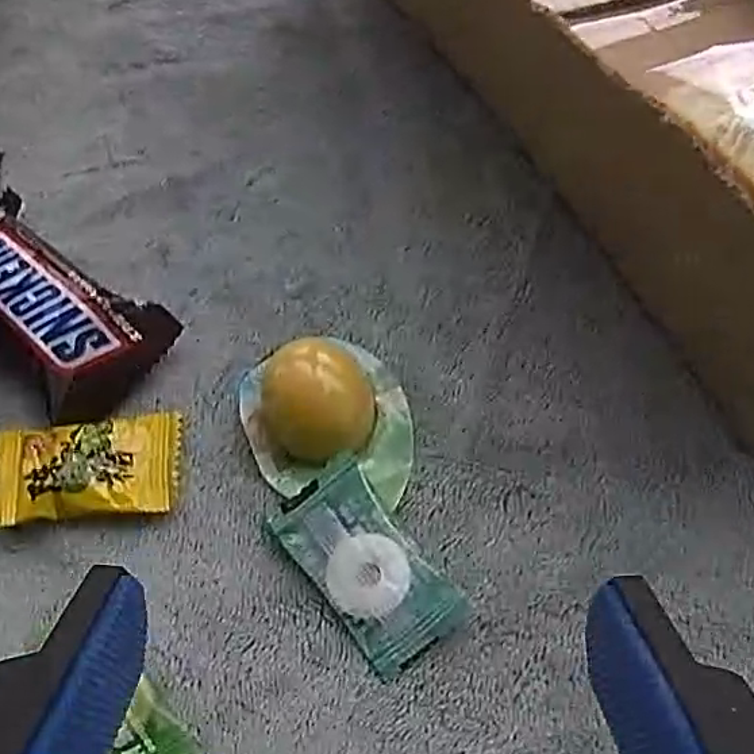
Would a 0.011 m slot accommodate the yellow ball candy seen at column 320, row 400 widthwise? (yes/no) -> no
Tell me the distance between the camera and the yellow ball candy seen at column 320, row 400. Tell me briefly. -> 0.19 m.
